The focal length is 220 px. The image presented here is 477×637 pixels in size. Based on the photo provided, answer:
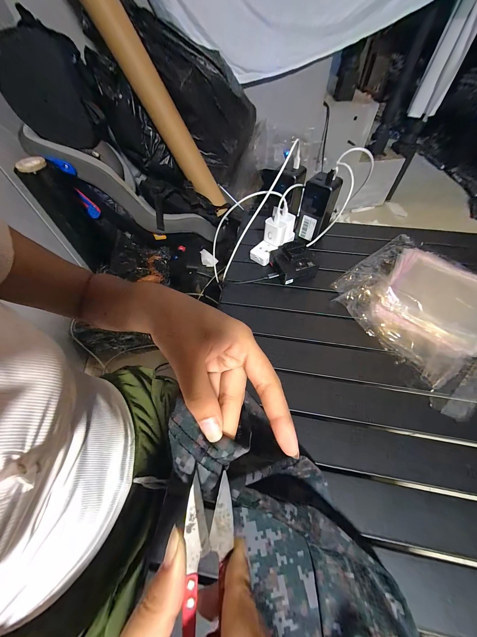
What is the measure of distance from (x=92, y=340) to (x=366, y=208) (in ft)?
5.219

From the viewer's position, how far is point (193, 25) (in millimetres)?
700

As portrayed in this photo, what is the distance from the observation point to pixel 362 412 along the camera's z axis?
31.5cm

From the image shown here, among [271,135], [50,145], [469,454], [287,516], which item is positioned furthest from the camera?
[271,135]

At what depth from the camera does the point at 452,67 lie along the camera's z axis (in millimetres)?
879

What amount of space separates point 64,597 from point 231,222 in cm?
108.5

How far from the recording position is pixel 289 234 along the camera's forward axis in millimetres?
502

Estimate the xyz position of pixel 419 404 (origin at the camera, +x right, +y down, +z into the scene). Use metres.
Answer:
(0.255, 0.121, 0.316)

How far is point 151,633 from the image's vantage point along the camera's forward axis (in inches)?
3.74

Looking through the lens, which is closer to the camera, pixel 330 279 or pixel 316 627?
pixel 316 627

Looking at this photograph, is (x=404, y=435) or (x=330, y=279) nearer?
(x=404, y=435)

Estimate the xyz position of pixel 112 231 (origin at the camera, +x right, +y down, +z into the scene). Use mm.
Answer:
(-483, -332, 859)

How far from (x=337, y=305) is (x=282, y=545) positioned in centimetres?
33.8

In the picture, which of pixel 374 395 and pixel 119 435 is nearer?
pixel 119 435

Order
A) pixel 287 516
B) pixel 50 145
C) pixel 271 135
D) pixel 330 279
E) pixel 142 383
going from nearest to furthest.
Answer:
pixel 287 516, pixel 142 383, pixel 330 279, pixel 50 145, pixel 271 135

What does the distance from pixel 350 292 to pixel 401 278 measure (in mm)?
101

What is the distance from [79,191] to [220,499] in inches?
38.73

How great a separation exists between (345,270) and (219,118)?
2.268 feet

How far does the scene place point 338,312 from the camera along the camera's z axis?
15.77 inches

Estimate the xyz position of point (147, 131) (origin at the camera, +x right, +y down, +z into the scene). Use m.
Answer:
(-0.294, -0.605, 0.726)

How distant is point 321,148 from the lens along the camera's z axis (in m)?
1.071

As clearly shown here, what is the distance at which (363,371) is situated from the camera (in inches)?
13.58

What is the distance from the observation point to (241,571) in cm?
11.2
